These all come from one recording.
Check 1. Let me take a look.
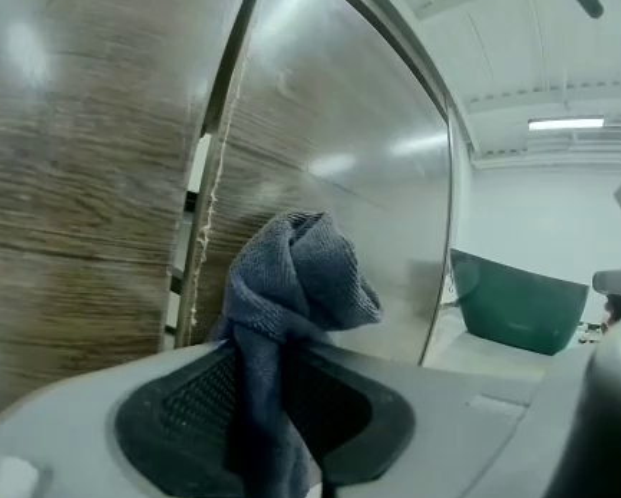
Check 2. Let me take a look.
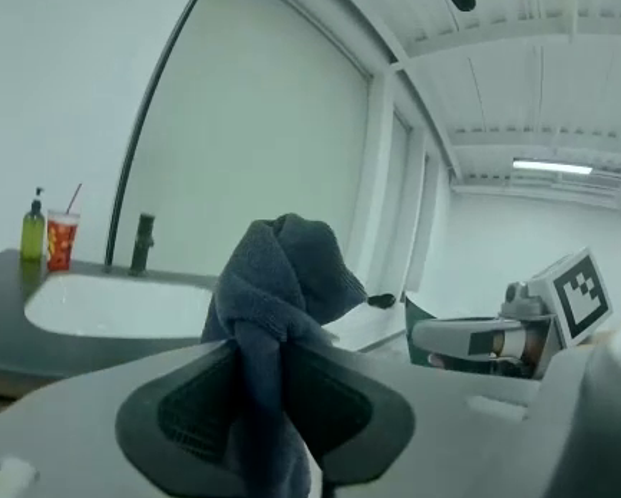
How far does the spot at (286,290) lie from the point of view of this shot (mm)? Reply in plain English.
Somewhere near 100mm.
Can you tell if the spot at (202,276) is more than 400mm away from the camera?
yes
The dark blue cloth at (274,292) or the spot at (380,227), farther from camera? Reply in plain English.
I'd go with the spot at (380,227).
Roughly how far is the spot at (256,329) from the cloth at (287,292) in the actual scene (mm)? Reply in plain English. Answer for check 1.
The distance is about 21mm.
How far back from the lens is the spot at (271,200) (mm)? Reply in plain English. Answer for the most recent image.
The spot at (271,200) sits about 1122mm away.
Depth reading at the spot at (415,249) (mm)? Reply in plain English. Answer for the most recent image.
Somewhere near 3058mm.
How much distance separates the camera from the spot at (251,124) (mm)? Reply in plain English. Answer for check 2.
Looks like 947mm.
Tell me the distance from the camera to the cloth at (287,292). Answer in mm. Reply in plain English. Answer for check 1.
Depth: 92mm.
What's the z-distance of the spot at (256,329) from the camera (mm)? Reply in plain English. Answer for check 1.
That's 87mm.
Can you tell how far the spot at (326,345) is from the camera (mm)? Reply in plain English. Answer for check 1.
I'd estimate 99mm.
